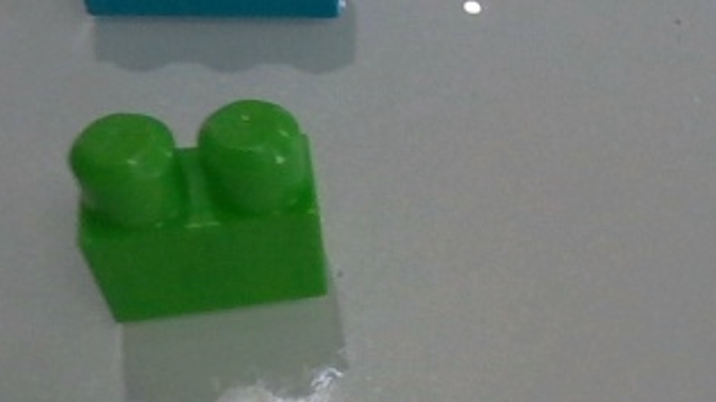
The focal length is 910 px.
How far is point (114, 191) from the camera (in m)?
0.230
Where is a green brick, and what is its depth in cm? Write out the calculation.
Pixel: (205, 225)
Endpoints: (79, 223), (314, 192)
Span in the image = √((314 - 79)² + (223 - 192)²) = 237 px
Physical span ≈ 6.2 cm
Distance = focal length × physical span / span in the image = 910 × 6.2 / 237 = 23.8 cm
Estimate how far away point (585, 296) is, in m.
0.283
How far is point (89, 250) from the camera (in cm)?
23.9
